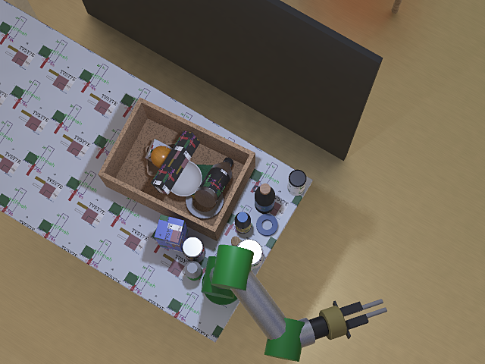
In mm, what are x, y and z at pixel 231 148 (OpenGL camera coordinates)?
(-32, 99, -2917)

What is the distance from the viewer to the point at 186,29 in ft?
11.669

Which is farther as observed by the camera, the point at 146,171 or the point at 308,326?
the point at 146,171

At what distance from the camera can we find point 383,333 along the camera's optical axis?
3.821 metres

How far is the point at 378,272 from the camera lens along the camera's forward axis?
152.41 inches

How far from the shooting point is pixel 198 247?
2880mm

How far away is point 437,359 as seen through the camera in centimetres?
379.7

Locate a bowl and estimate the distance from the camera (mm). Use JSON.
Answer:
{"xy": [188, 180], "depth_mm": 2975}

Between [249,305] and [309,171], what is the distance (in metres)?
1.486

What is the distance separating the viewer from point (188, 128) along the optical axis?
2.946 metres

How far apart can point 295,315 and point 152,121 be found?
1.142 meters

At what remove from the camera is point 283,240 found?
3903mm

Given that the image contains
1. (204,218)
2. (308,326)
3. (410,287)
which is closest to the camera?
(308,326)

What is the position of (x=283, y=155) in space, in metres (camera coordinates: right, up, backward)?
(0.165, 0.108, -3.976)

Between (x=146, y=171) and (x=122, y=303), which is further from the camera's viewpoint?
(x=122, y=303)

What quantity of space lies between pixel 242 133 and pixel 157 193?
40.33 inches

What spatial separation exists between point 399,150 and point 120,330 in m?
1.310

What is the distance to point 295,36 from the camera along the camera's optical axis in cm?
299.3
